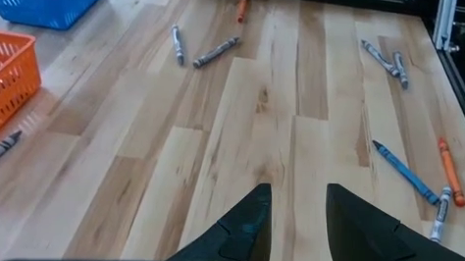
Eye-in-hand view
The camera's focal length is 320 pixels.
Sideways bump of the small blue crayon located at [422, 187] with the gripper: leading edge is right or left, camera view?

right

To drop the orange basket located at [10, 70] out of the shot soonest, which way should the camera pan, left or right?

right

Once the picture is rotated 180 degrees, which would have the smaller top-origin y pixel value, the small blue crayon located at [422, 187] or the grey crayon located at [206, 58]?

the small blue crayon

If I'm facing the camera, should I look to my left or right of the small blue crayon located at [422, 187] to find the grey crayon located at [206, 58]?

right

In a y-up frame laid over the photo, is the y component of the offset vector from the grey crayon located at [206, 58] toward the small blue crayon located at [422, 187] negative or positive?

negative

